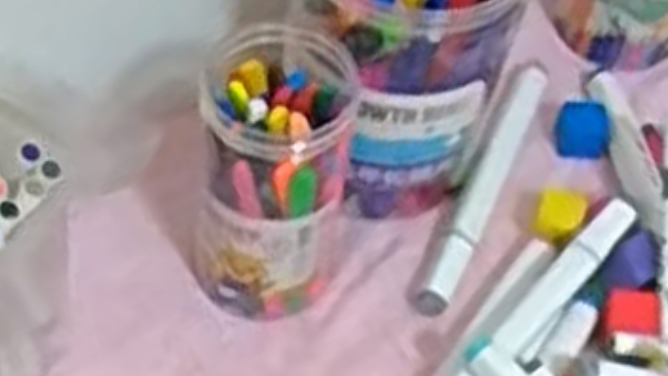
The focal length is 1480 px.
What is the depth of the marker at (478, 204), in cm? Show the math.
Edges: (539, 62), (421, 315)
Real size across the view ≈ 12.9 cm
Size in the image = sqrt((539 - 421)^2 + (315 - 62)^2) = 279 px
Depth = focal length * real size / size in the image = 1480 * 12.9 / 279 = 68.4 cm
